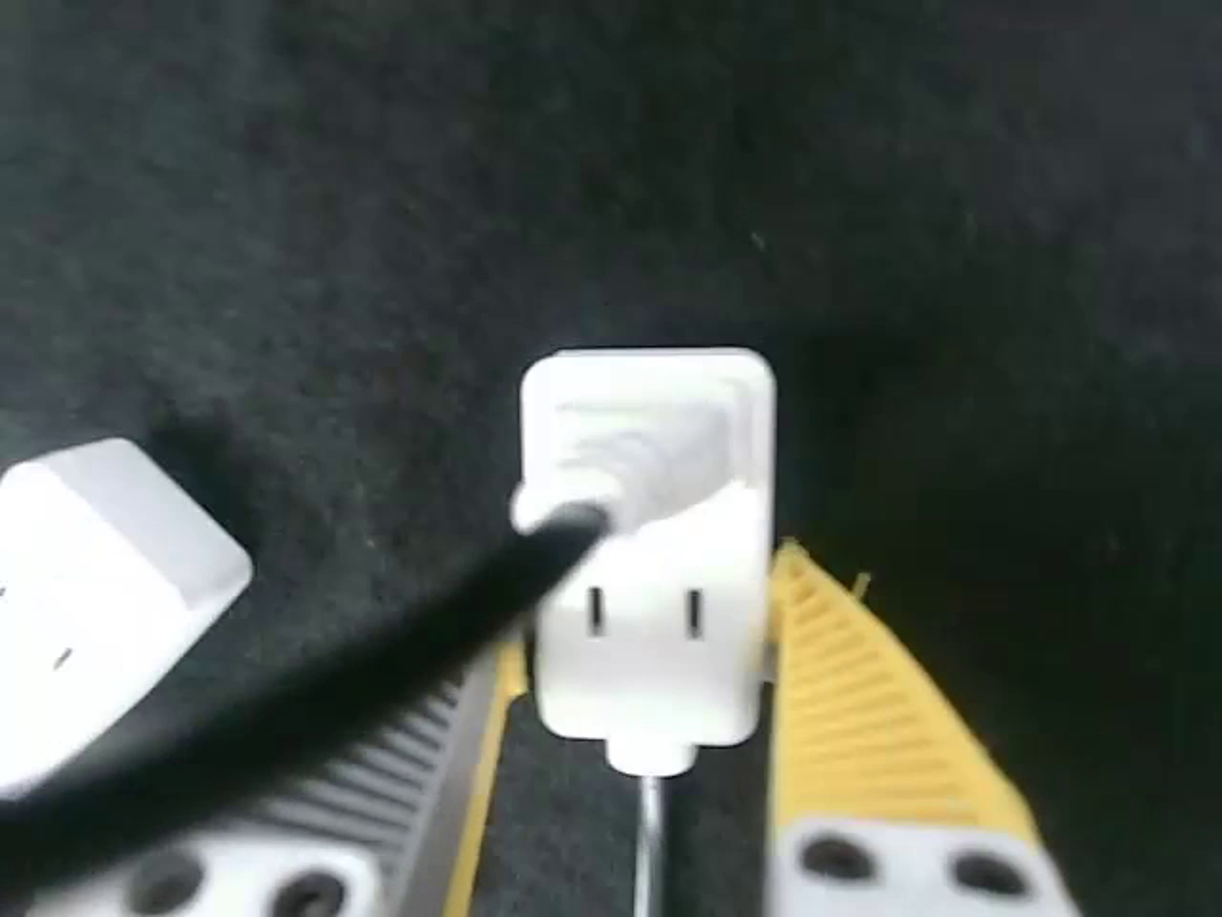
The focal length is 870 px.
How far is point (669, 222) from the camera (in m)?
0.121
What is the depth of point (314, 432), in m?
0.132
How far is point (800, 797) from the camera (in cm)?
8.2
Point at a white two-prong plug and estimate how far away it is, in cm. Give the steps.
Location: (652, 639)
Opposite edges: (639, 774), (646, 350)
Size in pixels = sqrt((646 - 639)^2 + (774 - 350)^2) = 424 px
Physical size: about 5.6 cm
Depth = focal length * physical size / size in pixels = 870 * 5.6 / 424 = 11.5 cm
